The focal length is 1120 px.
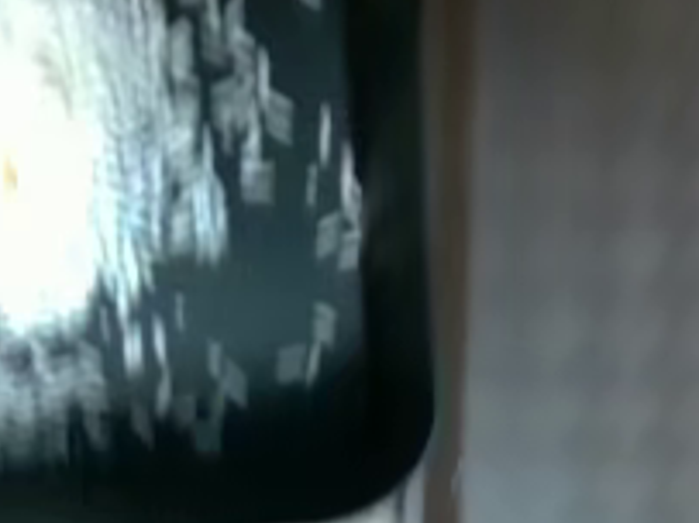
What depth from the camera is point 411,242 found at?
0.753ft

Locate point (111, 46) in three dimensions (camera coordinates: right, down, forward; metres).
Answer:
(-0.049, -0.044, 0.234)

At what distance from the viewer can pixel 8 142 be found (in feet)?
0.761

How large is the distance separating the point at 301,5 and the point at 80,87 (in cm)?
4.9

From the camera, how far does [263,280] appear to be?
242 mm

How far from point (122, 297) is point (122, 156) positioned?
30 mm

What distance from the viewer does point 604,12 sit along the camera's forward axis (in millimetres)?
243

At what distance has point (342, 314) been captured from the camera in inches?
9.62

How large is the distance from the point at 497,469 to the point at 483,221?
56 millimetres

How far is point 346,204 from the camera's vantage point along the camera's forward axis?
0.242m

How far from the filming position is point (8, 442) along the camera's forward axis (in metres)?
0.241

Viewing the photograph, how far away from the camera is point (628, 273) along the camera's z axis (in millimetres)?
248

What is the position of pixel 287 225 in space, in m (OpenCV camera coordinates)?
(-0.013, -0.008, 0.242)

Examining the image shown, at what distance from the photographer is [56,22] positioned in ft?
0.759

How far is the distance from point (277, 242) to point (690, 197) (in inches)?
3.62

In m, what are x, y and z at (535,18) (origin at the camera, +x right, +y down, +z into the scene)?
(0.040, -0.052, 0.241)
